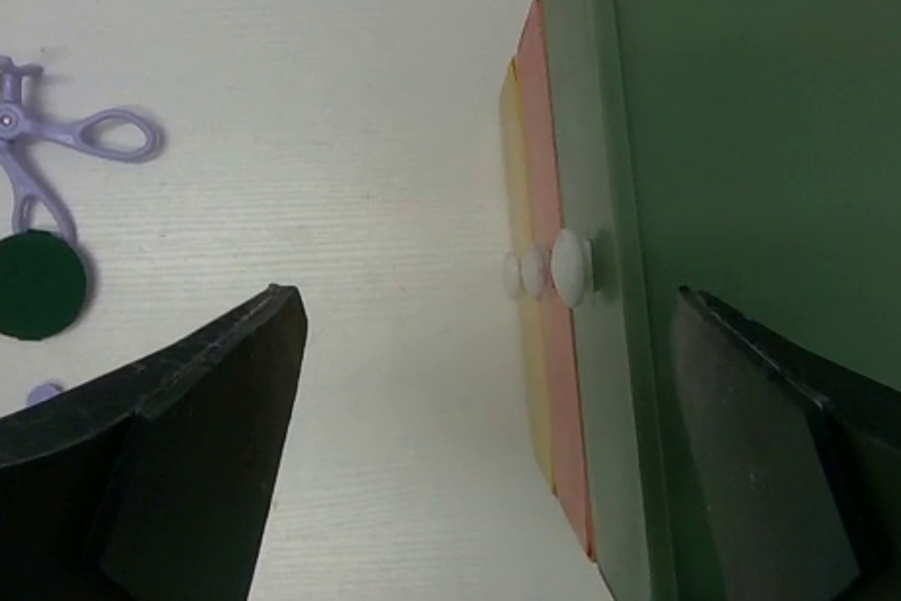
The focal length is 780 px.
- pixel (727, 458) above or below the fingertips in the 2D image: Below.
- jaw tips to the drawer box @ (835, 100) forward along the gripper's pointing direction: 6 cm.
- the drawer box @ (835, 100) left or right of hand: Right.
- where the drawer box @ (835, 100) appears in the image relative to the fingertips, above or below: Above.
